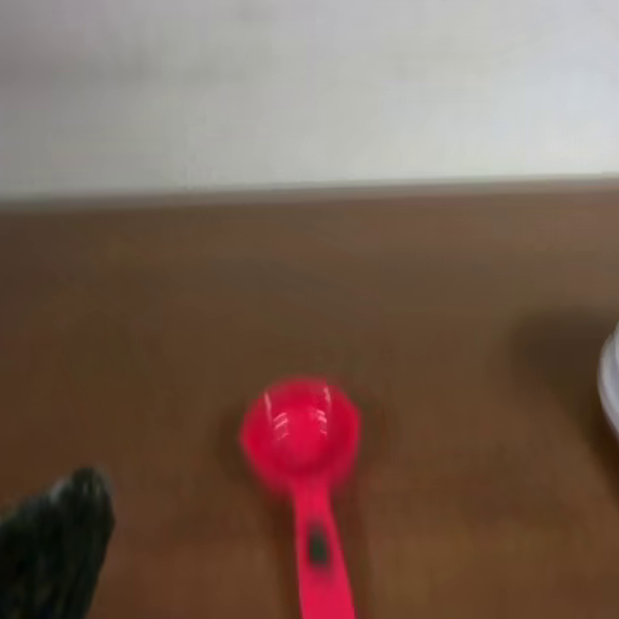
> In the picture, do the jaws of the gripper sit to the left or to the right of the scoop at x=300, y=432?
right
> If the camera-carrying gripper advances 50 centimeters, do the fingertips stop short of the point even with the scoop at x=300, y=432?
No
